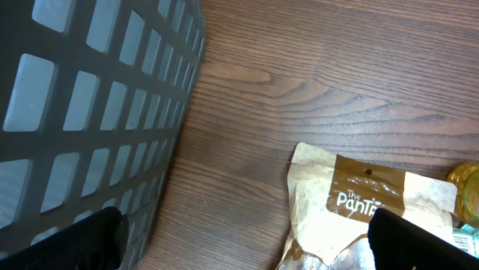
> Operator check: the bottle @ (462, 176) left or right of TCP?
right
> Looking at the image, how far left or right of the fingertips is the packet @ (340, 187)?
right by 100 mm
> How far does the arm still need to advance before the fingertips are even with the bottle @ (462, 176)?
~119 mm
> Determine if the end effector, advanced 300 mm along its pointing direction, would still be short of the packet @ (340, 187).
no
> How far is the grey plastic basket @ (102, 56) from the end effector fingertips?
~107 mm
